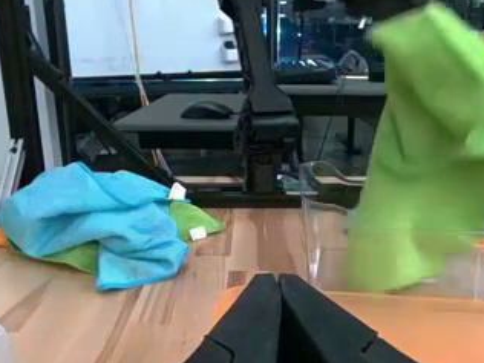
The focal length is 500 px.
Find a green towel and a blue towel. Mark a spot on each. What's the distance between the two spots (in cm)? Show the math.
Green towel: pixel (441, 55), depth ≈ 35.6 cm
Blue towel: pixel (80, 207), depth ≈ 53.2 cm
Difference in the image plane ≈ 33.2 cm
Depth difference = 53.2 − 35.6 = 17.6 cm
Total distance = √(difference in the image plane² + depth difference²) = √(33.2² + 17.6²) = 37.6 cm
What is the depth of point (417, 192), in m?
0.411
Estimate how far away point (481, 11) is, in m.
3.174
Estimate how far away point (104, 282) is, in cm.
51.1
